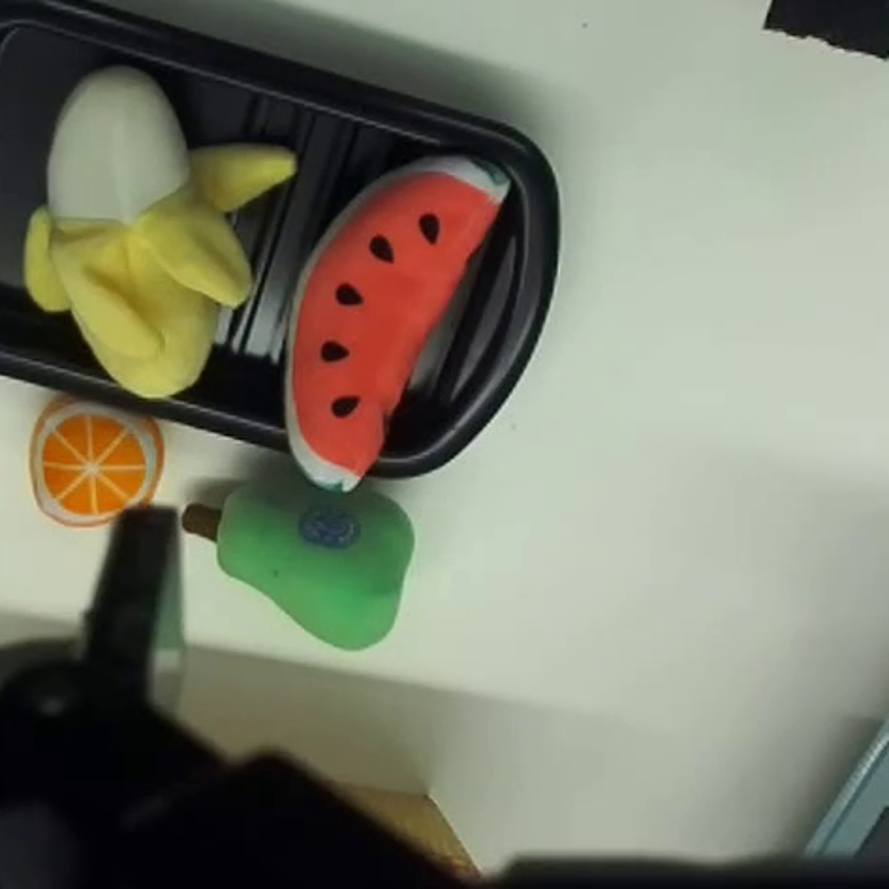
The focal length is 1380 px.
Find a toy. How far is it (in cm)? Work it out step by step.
Location: (378, 282)
Edge pixels: (295, 459), (442, 156)
Span in the image = √((442 − 295)² + (459 − 156)²) = 337 px
True span ≈ 12.8 cm
Depth = focal length × true span / span in the image = 1380 × 12.8 / 337 = 52.4 cm
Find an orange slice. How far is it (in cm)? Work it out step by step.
Location: (94, 442)
Edge pixels: (31, 451), (157, 483)
Span in the image = √((157 − 31)² + (483 − 451)²) = 130 px
True span ≈ 5.3 cm
Depth = focal length × true span / span in the image = 1380 × 5.3 / 130 = 56.3 cm
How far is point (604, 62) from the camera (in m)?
0.526
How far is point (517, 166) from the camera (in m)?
0.516
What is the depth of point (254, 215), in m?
0.547
